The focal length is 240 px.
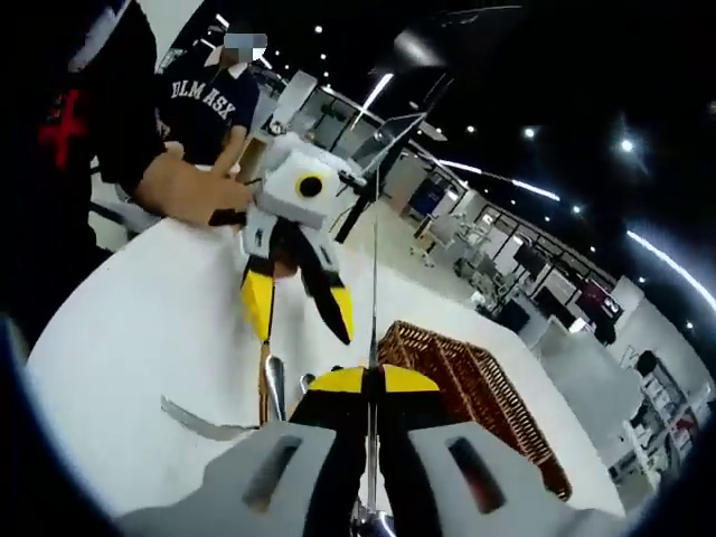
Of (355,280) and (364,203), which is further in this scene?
(364,203)

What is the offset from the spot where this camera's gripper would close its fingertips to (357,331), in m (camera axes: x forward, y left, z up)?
(0.204, 0.030, -0.046)

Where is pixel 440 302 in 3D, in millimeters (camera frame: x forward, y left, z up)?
(639, -197, -116)

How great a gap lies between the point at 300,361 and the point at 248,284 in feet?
0.358

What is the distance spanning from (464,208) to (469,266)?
1.334 m

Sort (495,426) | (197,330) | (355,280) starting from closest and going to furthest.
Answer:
(197,330) → (495,426) → (355,280)

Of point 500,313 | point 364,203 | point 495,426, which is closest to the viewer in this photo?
point 495,426

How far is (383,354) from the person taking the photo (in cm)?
28.8

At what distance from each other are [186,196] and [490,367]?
0.588m

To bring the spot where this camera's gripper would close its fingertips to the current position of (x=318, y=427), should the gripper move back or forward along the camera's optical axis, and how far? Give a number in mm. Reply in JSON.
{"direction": "back", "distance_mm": 69}

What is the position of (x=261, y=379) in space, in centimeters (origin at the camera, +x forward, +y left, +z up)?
(17.8, 9.9, -10.7)

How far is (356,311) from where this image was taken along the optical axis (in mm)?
375

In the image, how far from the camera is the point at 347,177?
1.825 feet

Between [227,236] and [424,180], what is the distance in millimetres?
5306

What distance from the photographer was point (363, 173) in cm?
56.6

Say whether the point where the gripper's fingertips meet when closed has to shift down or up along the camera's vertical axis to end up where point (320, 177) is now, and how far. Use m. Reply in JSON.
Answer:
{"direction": "up", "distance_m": 0.133}

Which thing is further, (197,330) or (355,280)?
(355,280)

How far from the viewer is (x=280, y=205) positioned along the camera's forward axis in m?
0.206

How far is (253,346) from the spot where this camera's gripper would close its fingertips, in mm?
154

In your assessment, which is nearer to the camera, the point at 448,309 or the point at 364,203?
the point at 448,309

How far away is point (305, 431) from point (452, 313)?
0.620 meters

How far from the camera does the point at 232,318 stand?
0.216 metres

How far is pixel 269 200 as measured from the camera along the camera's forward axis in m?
0.199

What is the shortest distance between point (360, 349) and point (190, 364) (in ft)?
0.704

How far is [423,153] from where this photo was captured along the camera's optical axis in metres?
4.997

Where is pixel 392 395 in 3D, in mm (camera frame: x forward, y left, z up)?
(83, -9, -53)

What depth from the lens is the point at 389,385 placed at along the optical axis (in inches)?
3.54
